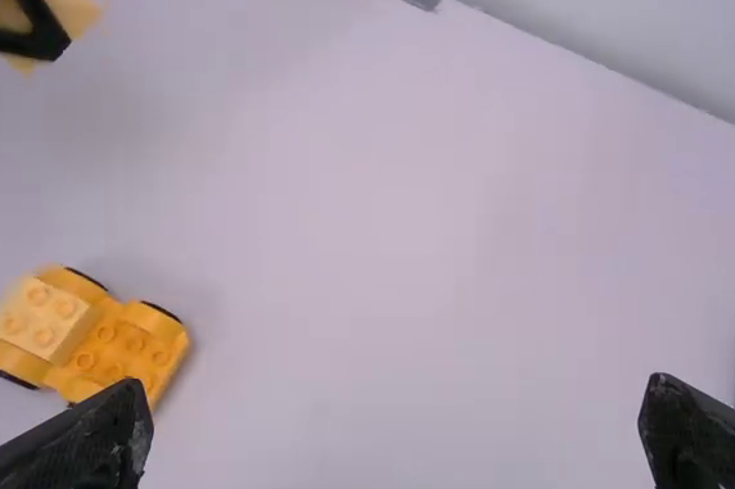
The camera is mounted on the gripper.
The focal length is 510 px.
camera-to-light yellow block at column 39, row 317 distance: 10 in
